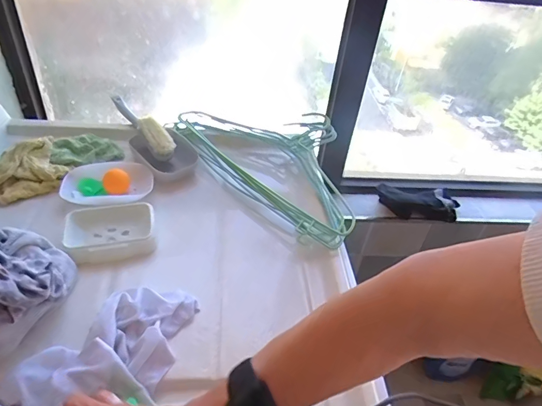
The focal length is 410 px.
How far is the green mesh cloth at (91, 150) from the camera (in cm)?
68.1
